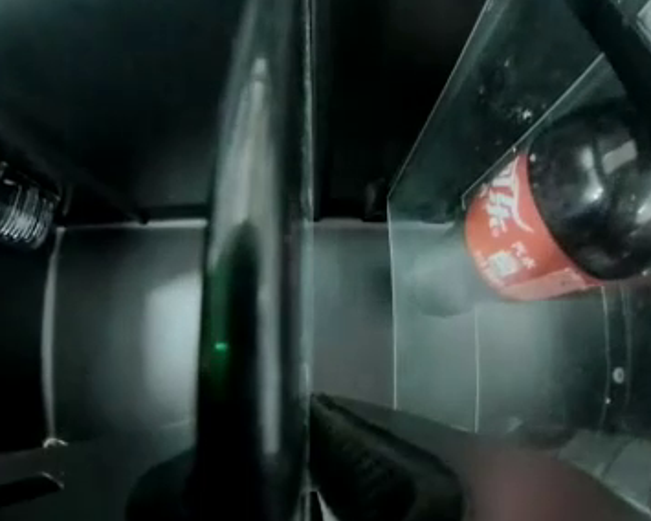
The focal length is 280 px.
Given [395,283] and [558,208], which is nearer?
[558,208]

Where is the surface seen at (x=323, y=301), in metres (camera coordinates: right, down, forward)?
(-0.001, 0.039, 0.259)

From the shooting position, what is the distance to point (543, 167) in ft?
0.25

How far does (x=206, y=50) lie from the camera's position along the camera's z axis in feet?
0.35

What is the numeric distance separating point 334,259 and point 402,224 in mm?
72

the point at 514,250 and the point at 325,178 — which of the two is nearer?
the point at 514,250

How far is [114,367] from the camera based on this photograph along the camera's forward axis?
0.774ft

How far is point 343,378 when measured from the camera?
24.3 cm

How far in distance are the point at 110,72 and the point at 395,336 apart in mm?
285

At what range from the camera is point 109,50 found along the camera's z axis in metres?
0.09

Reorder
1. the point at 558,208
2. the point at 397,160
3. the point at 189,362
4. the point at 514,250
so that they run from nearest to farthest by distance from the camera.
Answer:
1. the point at 558,208
2. the point at 514,250
3. the point at 397,160
4. the point at 189,362

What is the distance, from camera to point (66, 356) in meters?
0.23

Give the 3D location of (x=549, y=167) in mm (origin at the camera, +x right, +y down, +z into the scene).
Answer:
(71, -29, 73)

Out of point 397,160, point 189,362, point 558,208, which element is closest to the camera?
point 558,208

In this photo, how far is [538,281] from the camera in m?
0.09

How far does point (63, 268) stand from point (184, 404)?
222 millimetres

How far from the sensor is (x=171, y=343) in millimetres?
249

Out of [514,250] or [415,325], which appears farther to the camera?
[415,325]

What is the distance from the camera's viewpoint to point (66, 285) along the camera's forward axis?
0.818 feet

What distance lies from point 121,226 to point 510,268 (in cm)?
35.5

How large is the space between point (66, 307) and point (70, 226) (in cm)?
9.9

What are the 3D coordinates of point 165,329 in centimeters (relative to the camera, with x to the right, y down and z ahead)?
(-16.2, 7.1, 25.2)

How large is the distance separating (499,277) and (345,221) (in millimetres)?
185
